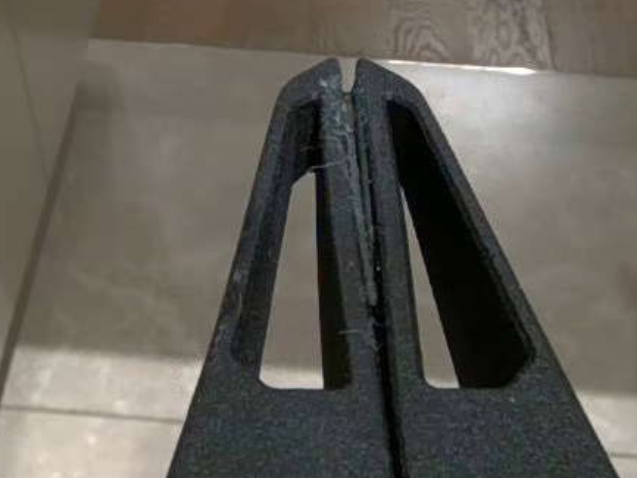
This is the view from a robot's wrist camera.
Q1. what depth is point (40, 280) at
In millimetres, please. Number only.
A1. 1228

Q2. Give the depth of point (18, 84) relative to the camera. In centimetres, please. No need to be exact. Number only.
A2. 100

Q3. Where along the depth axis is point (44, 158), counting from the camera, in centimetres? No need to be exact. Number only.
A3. 114

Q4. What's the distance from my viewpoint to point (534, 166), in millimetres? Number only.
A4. 1408

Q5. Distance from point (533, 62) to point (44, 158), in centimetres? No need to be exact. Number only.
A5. 82

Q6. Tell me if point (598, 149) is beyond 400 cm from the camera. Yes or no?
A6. No

